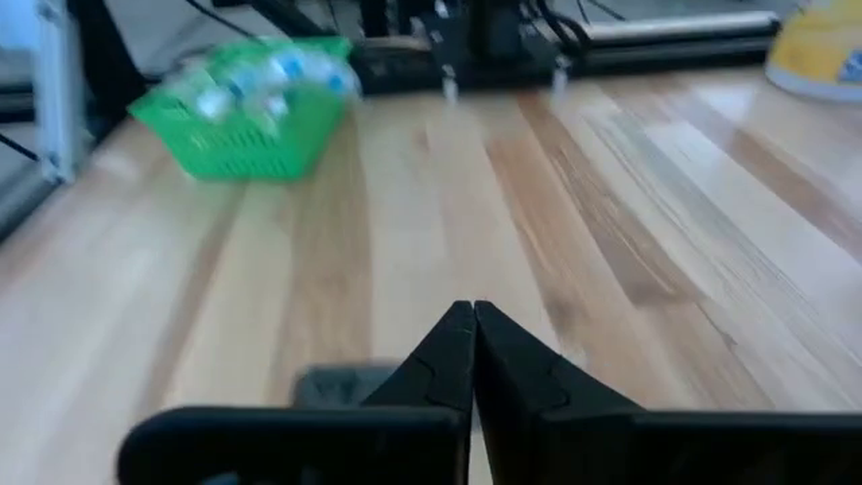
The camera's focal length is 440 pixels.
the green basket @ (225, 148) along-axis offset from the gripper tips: 20.5 cm
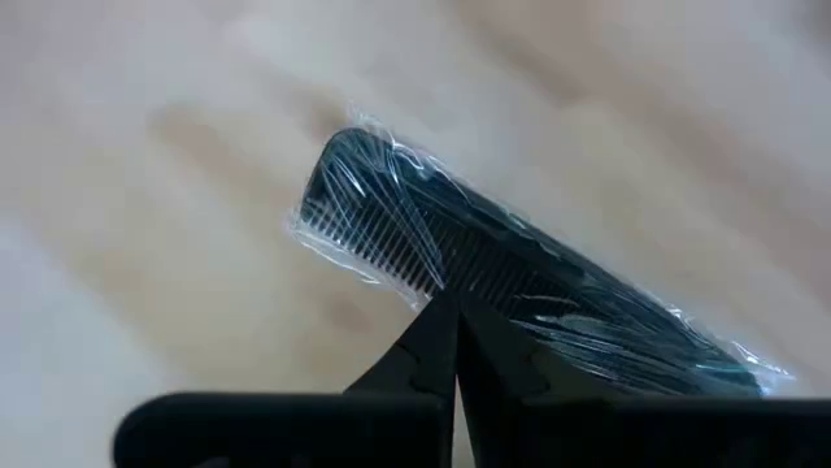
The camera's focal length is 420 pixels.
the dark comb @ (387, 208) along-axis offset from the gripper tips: 0.8 cm
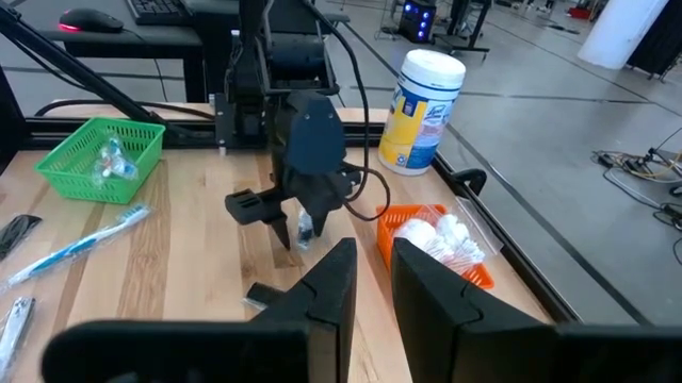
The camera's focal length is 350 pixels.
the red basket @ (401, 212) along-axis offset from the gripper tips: 38.0 cm
